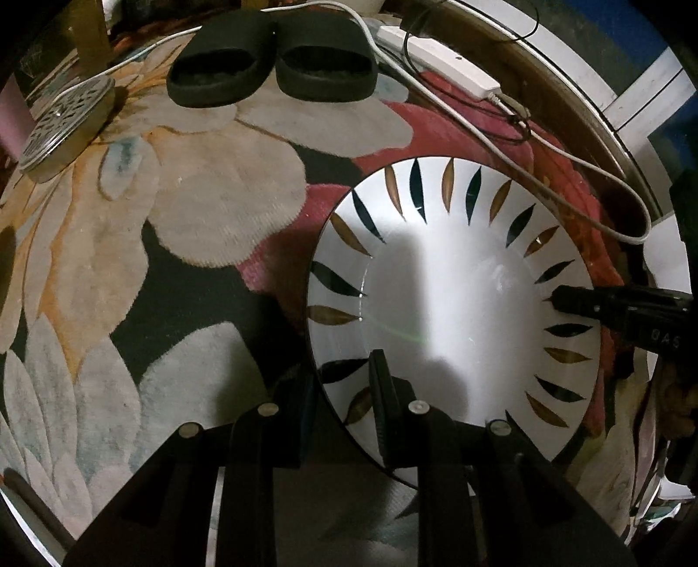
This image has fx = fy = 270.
From the camera's viewpoint, the farther of the carpet at <196, 209> and the surface at <386, 511> is the carpet at <196, 209>.
The depth of the large white plate at <458, 284> is 0.16 metres.
The camera sees the surface at <329, 258> at a depth of 0.13 metres.
The range from the camera to the surface at <268, 98> is 0.18 metres.
